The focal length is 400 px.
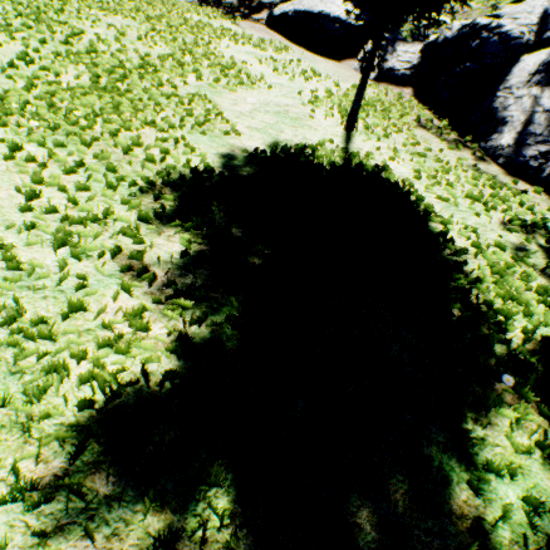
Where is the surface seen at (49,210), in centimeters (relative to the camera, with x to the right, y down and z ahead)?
(-158, -48, 288)

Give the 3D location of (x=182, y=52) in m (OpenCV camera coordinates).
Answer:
(-1.61, -3.94, 6.76)

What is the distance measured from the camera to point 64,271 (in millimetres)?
2397

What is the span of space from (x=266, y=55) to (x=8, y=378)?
27.0ft

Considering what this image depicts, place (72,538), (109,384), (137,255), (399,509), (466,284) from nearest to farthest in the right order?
1. (72,538)
2. (399,509)
3. (109,384)
4. (137,255)
5. (466,284)

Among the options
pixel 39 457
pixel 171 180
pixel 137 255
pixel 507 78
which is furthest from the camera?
pixel 507 78

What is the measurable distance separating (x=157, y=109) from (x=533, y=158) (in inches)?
202

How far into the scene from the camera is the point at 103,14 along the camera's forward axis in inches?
310

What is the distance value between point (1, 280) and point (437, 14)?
501cm

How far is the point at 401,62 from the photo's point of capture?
27.4 ft

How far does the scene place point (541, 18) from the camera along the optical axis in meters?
6.75

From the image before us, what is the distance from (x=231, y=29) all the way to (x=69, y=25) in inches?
161

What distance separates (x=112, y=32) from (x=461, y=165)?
655cm

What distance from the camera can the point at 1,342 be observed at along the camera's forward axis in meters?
2.04

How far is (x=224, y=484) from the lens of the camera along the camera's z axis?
179 centimetres

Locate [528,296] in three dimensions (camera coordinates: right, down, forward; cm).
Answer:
(206, 16, 319)

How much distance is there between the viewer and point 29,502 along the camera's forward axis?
5.25 feet

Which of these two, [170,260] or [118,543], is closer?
[118,543]

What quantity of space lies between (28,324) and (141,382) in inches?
27.2

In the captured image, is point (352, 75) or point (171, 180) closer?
point (171, 180)

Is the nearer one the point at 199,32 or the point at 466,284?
the point at 466,284

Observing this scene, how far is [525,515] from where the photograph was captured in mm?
1930

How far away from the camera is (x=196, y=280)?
2.69 metres
